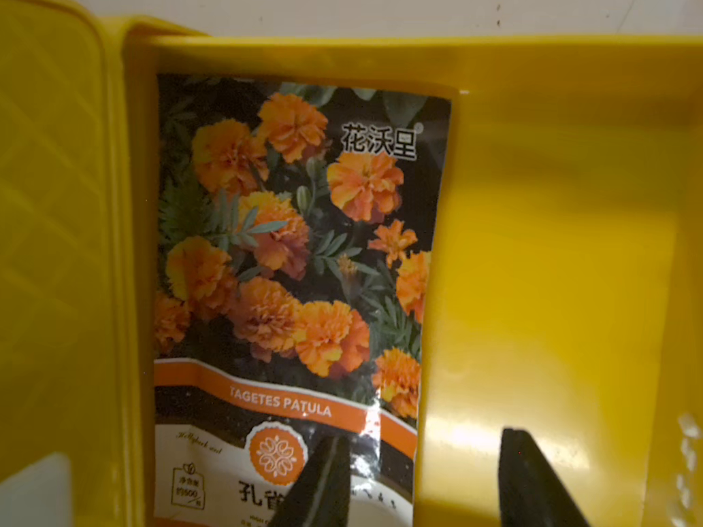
**Question:** Depth reading at the point at column 567, row 522?
**Answer:** ~0.072 m

**Question:** Is the point at column 258, row 433 or the point at column 495, row 211 the nearer one?
**Answer:** the point at column 495, row 211

**Question:** The point at column 297, row 350 vs the point at column 421, row 217: how much deeper into the scene is the first?
**Answer:** ~0.031 m

**Question:** Estimate depth: the point at column 316, row 204.
**Answer:** ~0.160 m

**Question:** Let me know the depth of the point at column 495, row 466.
**Answer:** ~0.166 m

